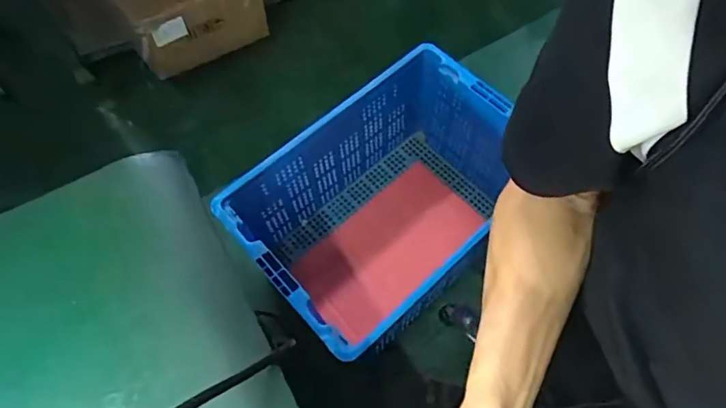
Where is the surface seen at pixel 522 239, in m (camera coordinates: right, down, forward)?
(0.120, 0.026, 0.371)

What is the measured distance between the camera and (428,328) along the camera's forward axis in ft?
3.520

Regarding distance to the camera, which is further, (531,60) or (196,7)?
(531,60)

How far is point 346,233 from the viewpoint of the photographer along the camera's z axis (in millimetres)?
1240

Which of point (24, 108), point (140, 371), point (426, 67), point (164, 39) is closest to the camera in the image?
point (140, 371)

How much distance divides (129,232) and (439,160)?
94.8 cm

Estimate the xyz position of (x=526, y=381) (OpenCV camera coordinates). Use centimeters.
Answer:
(11.0, 11.9, 33.2)

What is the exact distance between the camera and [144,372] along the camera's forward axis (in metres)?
0.370

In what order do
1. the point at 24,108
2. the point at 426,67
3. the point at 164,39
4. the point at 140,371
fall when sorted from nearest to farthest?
1. the point at 140,371
2. the point at 426,67
3. the point at 164,39
4. the point at 24,108

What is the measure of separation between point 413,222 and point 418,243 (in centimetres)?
8.0

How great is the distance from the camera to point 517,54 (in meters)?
1.486

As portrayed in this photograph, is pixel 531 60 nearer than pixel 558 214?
No

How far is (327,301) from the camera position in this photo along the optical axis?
118.7cm

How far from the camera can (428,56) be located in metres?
1.051

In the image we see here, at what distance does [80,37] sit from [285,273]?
1.182m

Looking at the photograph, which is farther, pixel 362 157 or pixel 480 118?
pixel 362 157

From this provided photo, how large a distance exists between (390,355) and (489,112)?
56.0cm

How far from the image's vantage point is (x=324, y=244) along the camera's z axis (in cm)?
122.3

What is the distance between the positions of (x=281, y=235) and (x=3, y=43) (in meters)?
0.936

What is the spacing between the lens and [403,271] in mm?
1214

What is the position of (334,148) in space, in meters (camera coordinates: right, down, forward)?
(-0.063, -0.123, 1.097)

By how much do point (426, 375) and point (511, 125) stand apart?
78.7 cm

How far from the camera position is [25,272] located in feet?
1.319
